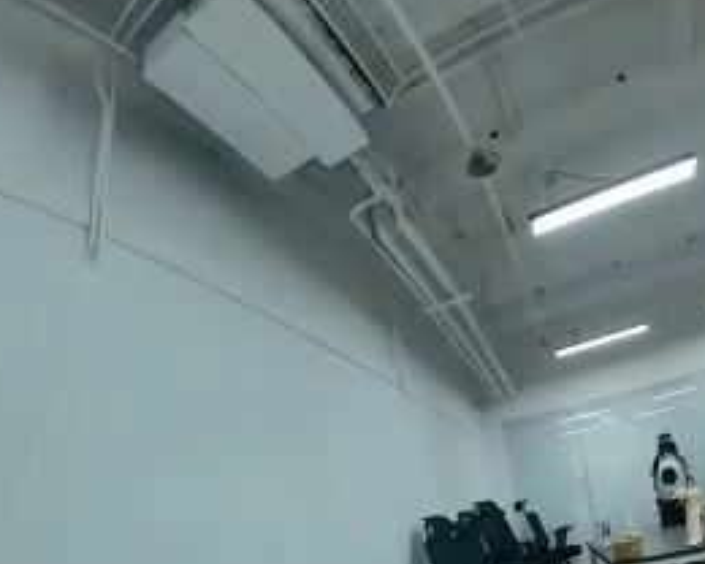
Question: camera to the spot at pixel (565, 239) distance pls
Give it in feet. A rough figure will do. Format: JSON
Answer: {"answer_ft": 15}

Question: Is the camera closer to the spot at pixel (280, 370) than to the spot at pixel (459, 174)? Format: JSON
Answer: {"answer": true}

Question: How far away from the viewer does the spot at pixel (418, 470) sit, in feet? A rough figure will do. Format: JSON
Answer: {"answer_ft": 9}

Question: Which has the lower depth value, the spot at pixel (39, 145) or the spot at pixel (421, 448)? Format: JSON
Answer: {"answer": "spot at pixel (39, 145)"}

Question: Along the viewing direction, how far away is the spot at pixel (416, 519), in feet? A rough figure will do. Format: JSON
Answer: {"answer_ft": 8}

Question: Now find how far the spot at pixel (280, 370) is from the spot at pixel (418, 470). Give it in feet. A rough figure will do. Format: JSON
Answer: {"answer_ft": 5}

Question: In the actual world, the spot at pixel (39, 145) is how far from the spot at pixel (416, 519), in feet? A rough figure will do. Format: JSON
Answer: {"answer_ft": 9}

